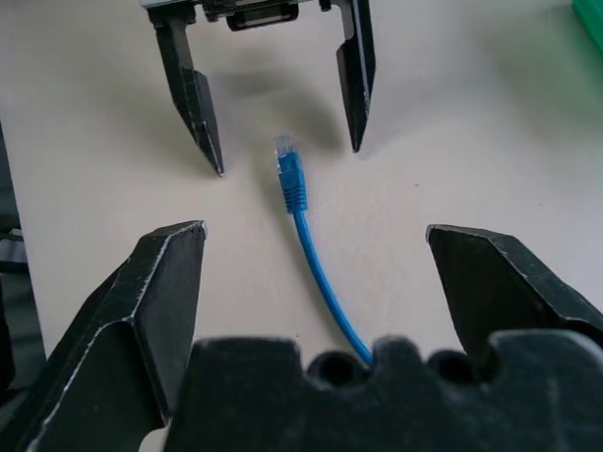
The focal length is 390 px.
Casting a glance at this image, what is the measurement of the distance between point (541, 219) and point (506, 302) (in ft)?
0.487

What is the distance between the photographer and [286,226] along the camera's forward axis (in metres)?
0.192

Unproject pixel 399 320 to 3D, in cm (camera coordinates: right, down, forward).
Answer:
(4.5, 4.3, 17.7)

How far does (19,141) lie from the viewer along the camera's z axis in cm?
20.5

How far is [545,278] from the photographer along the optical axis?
0.068m

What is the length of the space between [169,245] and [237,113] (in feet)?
0.487

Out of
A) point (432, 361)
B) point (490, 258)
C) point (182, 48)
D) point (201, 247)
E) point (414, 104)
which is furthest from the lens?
point (414, 104)

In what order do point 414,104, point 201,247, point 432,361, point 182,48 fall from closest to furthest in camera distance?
point 432,361 → point 201,247 → point 182,48 → point 414,104

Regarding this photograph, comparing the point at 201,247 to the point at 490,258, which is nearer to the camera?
the point at 490,258

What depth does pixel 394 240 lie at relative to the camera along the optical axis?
7.46 inches

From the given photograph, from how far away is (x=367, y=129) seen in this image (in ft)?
0.681

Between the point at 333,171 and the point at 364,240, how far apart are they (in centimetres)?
3.9

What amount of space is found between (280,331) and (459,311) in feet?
0.332

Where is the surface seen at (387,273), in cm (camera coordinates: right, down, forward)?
(4.0, 2.2, 18.4)

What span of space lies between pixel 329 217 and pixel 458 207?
65mm

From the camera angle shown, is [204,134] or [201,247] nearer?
[201,247]

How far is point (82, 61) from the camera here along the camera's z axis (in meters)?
0.218

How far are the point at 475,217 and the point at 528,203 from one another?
29mm

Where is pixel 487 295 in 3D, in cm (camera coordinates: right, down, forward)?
(3.7, 1.4, 7.7)

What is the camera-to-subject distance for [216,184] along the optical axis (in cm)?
19.8

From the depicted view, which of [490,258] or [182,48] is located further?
[182,48]

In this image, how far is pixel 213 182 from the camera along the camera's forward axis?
198 mm

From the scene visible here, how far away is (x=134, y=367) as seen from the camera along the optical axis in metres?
0.062
